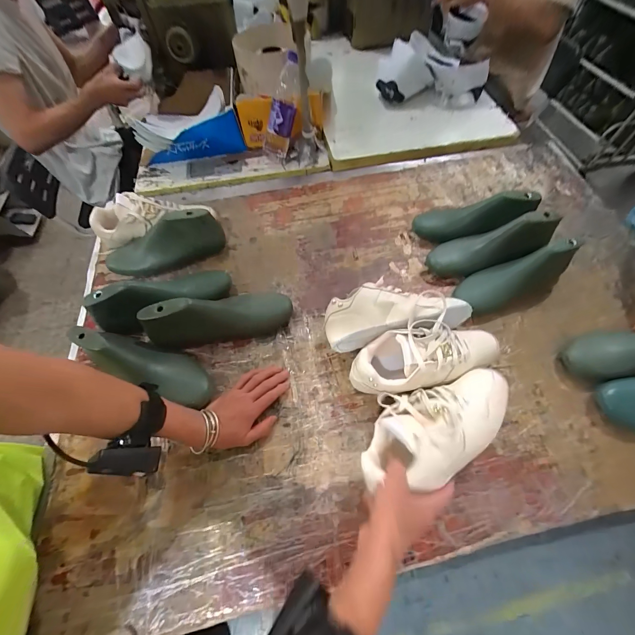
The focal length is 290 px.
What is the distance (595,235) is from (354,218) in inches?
20.80

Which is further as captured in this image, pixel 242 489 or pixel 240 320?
pixel 240 320

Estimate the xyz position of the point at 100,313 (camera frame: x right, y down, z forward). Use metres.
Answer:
(-0.380, -0.006, 0.514)

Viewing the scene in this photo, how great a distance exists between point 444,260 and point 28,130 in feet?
3.69

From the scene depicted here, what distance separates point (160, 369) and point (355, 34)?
4.603ft

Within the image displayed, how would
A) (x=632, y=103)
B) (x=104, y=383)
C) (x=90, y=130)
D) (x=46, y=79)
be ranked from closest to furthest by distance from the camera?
(x=104, y=383) → (x=46, y=79) → (x=90, y=130) → (x=632, y=103)

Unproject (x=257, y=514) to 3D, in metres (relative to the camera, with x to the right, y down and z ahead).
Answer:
(-0.088, 0.288, 0.429)

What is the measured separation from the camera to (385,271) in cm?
62.8

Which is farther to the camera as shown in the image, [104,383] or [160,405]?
[160,405]

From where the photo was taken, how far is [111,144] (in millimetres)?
1023

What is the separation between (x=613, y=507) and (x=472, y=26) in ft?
4.57

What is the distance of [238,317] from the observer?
54.0 cm

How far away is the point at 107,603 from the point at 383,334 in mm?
523

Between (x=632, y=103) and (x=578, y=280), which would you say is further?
(x=632, y=103)

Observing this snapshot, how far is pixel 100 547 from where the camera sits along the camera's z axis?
410 millimetres

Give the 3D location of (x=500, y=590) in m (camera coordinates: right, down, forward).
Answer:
(0.254, 0.379, 0.407)

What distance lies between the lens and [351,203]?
2.370 ft

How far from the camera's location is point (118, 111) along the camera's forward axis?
1745 mm

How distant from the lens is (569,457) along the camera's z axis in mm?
449

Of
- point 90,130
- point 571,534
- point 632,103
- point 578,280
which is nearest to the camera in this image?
point 571,534

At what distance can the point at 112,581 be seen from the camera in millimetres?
393

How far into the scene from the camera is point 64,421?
29.4cm

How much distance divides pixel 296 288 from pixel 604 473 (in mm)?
585
